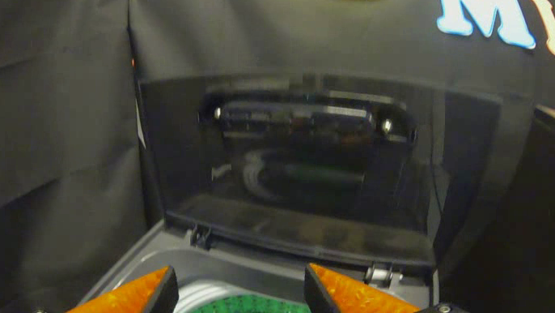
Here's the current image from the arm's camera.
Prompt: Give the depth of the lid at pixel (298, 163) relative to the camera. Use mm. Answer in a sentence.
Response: The distance from the camera to the lid at pixel (298, 163) is 254 mm.

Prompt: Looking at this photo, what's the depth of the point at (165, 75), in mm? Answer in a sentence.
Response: The estimated depth of the point at (165, 75) from the camera is 651 mm.

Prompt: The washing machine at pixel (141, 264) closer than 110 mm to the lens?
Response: No

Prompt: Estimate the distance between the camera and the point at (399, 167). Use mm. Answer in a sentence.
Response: The z-distance from the camera to the point at (399, 167) is 233 mm.

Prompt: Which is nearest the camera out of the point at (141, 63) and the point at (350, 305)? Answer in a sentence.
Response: Looking at the point at (141, 63) and the point at (350, 305), what sits nearer the lens is the point at (350, 305).

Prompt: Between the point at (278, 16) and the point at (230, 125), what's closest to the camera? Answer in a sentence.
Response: Looking at the point at (278, 16) and the point at (230, 125), the camera sits closer to the point at (230, 125).

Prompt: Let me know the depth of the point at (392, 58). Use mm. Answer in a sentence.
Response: The distance from the camera to the point at (392, 58) is 638 mm.

